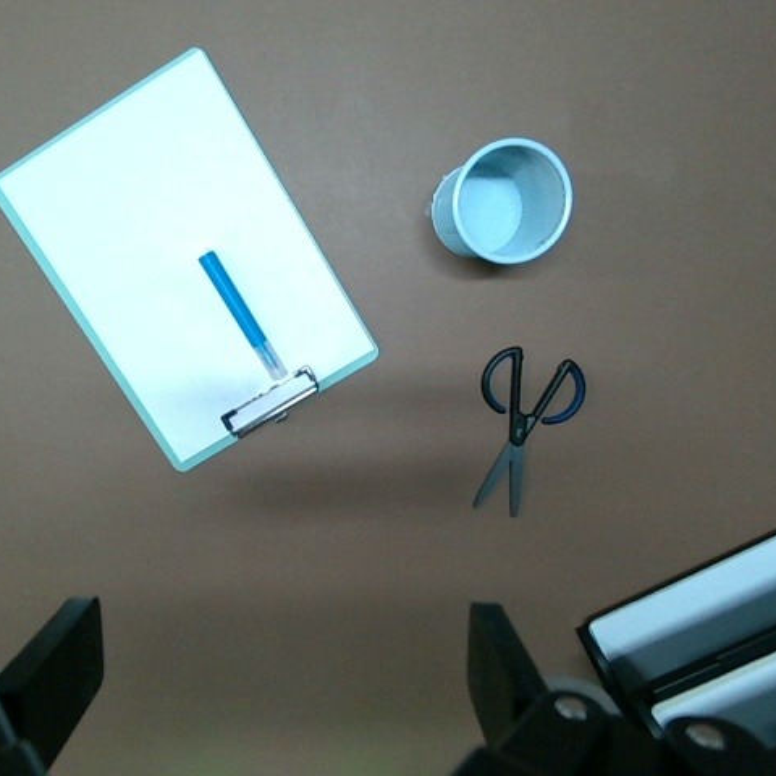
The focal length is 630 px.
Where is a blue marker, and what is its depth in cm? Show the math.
Pixel: (207, 259)
Edges: (205, 253), (281, 377)
Span in the image = √((281 - 205)² + (377 - 253)²) = 145 px
Physical span ≈ 12.9 cm
Depth = focal length × physical span / span in the image = 630 × 12.9 / 145 = 56.0 cm
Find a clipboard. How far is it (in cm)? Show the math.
Pixel: (160, 178)
Edges: (91, 113), (285, 409)
Span in the image = √((285 - 91)² + (409 - 113)²) = 354 px
Physical span ≈ 30.8 cm
Depth = focal length × physical span / span in the image = 630 × 30.8 / 354 = 54.8 cm
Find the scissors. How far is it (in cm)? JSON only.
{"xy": [519, 424], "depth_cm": 59.0}
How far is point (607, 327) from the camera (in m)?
0.58
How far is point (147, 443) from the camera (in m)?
0.59
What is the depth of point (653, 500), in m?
0.61
